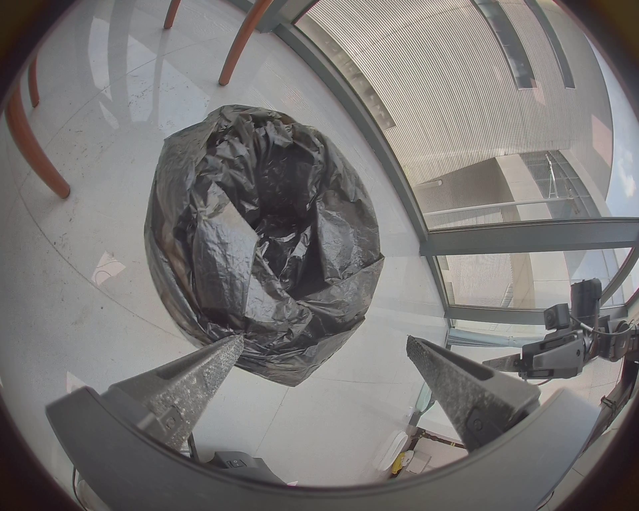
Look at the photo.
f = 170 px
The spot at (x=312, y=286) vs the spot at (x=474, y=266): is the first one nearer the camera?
yes
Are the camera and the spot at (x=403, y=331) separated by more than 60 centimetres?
yes
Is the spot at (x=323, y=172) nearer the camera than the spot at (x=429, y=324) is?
yes
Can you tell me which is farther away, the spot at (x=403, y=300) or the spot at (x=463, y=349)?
the spot at (x=463, y=349)
